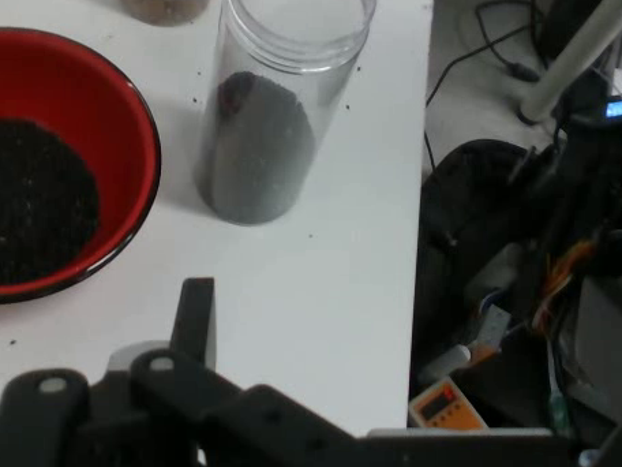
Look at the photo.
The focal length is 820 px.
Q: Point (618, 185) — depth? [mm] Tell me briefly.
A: The z-distance from the camera to point (618, 185) is 821 mm.
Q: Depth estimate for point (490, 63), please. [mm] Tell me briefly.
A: Relative to the camera, point (490, 63) sits at a depth of 1277 mm.
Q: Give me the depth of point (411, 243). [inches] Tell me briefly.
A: In camera coordinates, point (411, 243) has a depth of 19.7 in.
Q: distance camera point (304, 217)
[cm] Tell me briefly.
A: The z-distance from the camera to point (304, 217) is 49.5 cm.
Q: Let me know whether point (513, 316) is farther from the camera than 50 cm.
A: yes
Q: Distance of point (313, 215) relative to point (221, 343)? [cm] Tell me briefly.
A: The Euclidean distance from point (221, 343) to point (313, 215) measures 9.7 cm.
